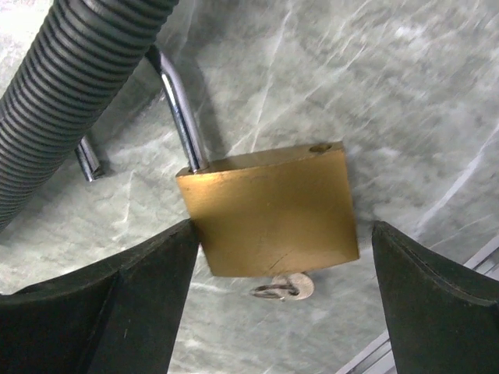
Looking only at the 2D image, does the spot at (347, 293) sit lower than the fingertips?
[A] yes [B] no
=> A
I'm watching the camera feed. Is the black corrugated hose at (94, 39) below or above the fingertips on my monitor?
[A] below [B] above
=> B
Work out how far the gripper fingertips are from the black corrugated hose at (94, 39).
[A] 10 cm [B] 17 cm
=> A
